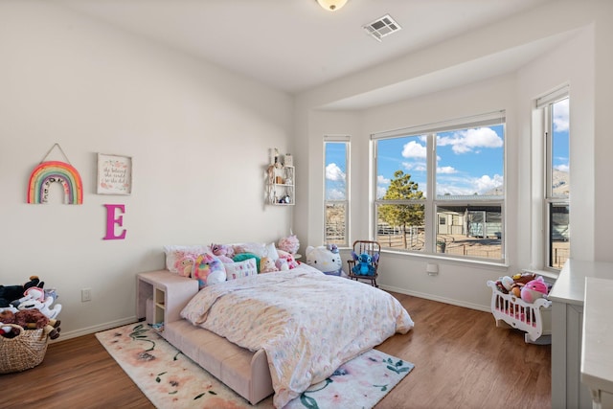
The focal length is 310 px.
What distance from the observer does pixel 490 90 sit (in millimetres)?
3680

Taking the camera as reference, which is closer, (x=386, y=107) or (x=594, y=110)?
(x=594, y=110)

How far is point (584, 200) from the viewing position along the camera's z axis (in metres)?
2.62

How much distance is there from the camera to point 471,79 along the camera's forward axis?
145 inches

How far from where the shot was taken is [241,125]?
4223 mm

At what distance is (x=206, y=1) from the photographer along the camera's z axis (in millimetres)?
2734

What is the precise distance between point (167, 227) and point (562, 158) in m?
4.24

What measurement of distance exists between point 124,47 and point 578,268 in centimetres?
439

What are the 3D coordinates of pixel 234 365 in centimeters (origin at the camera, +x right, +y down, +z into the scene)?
(-48, 106, 203)

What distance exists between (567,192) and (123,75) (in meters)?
4.64

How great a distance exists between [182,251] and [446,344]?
2.75 metres

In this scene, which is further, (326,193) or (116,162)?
(326,193)

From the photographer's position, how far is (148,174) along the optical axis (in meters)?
3.32

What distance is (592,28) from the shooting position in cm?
256

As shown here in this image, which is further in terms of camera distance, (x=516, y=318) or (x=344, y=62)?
(x=344, y=62)

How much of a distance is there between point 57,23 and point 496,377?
4.65m

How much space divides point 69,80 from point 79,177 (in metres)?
0.88

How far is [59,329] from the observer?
265 cm

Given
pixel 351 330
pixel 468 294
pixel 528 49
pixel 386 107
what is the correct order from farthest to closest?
pixel 386 107, pixel 468 294, pixel 528 49, pixel 351 330

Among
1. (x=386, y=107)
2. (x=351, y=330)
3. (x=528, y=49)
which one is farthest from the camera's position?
(x=386, y=107)

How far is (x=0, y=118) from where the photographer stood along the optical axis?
249 centimetres

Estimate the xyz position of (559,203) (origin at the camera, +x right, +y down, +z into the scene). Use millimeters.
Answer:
(2607, -10, 3182)

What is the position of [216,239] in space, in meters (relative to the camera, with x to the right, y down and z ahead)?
(-1.13, 0.45, 3.91)
